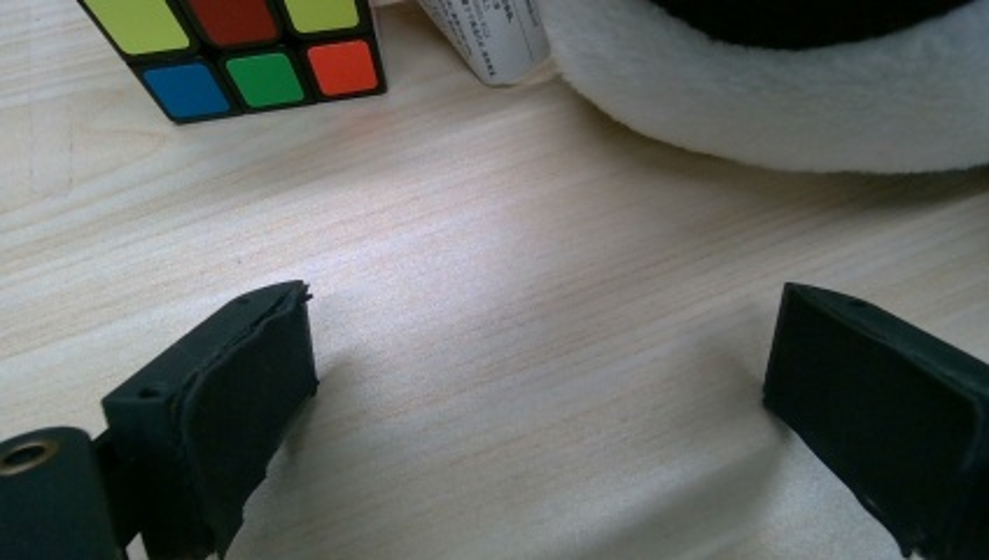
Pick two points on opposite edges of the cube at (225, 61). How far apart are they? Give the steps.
True size ≈ 5.5 cm
Edge pixels: (127, 61), (379, 61)
Apparent size = 379 − 127 = 252 px
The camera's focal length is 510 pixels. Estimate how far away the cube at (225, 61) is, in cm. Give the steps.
Distance = focal length × true size / apparent size = 510 × 5.5 / 252 = 11.1 cm
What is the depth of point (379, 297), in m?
0.108
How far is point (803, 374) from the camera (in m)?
0.078
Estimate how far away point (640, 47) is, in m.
0.082
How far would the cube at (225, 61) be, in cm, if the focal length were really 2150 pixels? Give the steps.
Distance = focal length × true size / apparent size = 2150 × 5.5 / 252 = 46.9 cm
